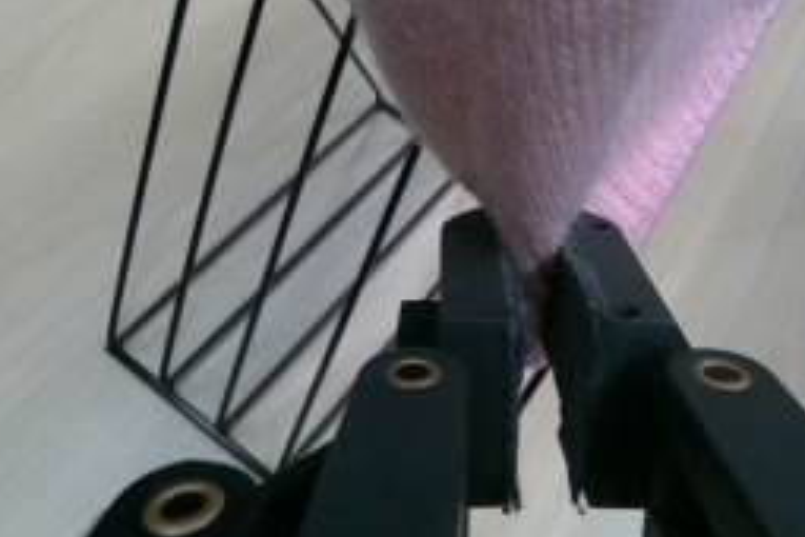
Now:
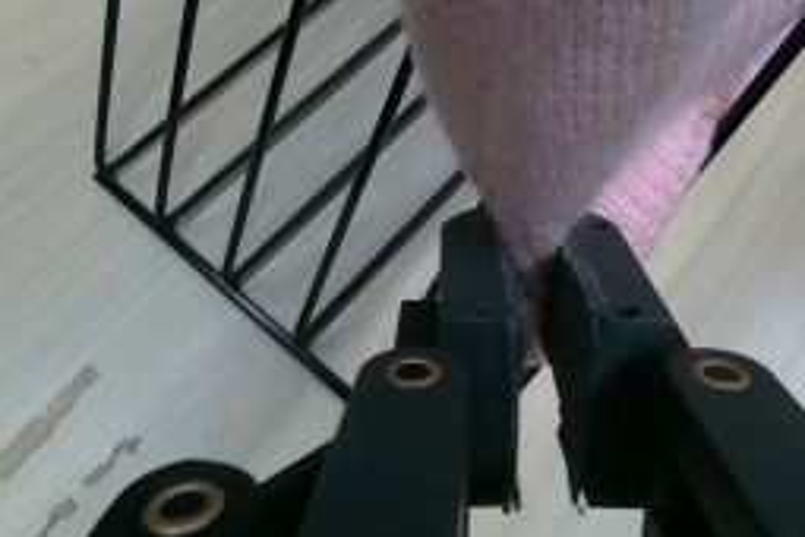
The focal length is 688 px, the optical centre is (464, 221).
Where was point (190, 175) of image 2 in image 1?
[193, 334]
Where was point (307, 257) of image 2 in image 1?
[292, 398]
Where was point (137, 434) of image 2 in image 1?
out of view
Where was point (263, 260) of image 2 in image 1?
[252, 406]
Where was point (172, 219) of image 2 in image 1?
[172, 379]
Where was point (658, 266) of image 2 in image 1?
hidden
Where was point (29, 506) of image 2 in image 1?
out of view
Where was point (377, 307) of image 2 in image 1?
hidden
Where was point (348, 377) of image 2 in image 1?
hidden
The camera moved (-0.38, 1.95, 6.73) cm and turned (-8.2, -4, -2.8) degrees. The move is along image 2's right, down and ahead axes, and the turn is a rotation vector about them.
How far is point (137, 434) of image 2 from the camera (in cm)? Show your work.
Match in image 1: out of view, so can't triangulate
Estimated depth ~ 21.2 cm
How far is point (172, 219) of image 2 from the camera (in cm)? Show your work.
Match in image 1: (172, 379)
Lens distortion: small
Corrected for the turn = (172, 379) rotated by (8.2, 4, 2.8) degrees = (228, 263)
Disparity in x = 228 - 172 = 56 px
Pixels from centre = 228 - 464 = -236 px
Depth = (focal length * move right - pixels from centre * move ahead) / disparity = (688 * (-0.38) - (-236) * 6.73) / 56 = (-261.44 - (-1588.28)) / 56 = 1326.84 / 56 = 23.7 cm
